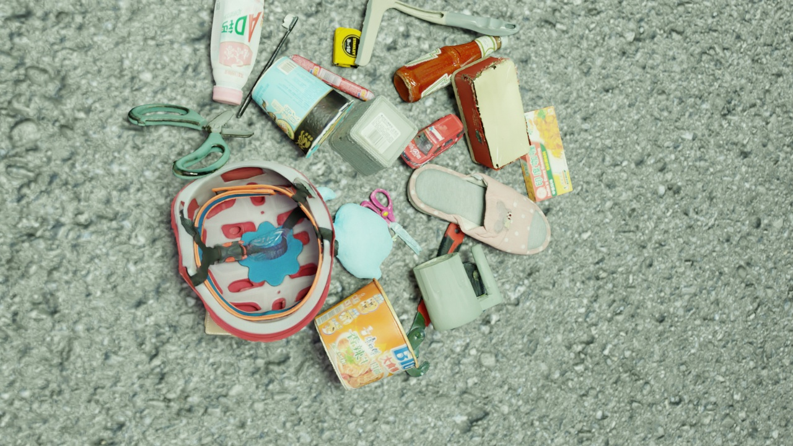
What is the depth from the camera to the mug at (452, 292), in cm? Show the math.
Edges: (423, 300), (493, 276)
Actual size across the line of sight ≈ 11.8 cm
Size in the image = √((493 - 423)² + (300 - 276)²) = 74 px
Focal length ≈ 570 px
Depth = focal length × actual size / size in the image = 570 × 11.8 / 74 = 90.9 cm
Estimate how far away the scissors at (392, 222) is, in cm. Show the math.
Edges: (369, 195), (421, 250)
Actual size across the line of sight ≈ 12.2 cm
Size in the image = √((421 - 369)² + (250 - 195)²) = 76 px
Depth = focal length × actual size / size in the image = 570 × 12.2 / 76 = 91.5 cm
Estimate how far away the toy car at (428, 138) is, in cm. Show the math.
Edges: (403, 159), (461, 121)
Actual size across the line of sight ≈ 11.2 cm
Size in the image = √((461 - 403)² + (159 - 121)²) = 69 px
Depth = focal length × actual size / size in the image = 570 × 11.2 / 69 = 92.5 cm
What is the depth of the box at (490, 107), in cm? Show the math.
Edges: (479, 59), (505, 165)
Actual size across the line of sight ≈ 17.6 cm
Size in the image = √((505 - 479)² + (165 - 59)²) = 109 px
Depth = focal length × actual size / size in the image = 570 × 17.6 / 109 = 92.0 cm
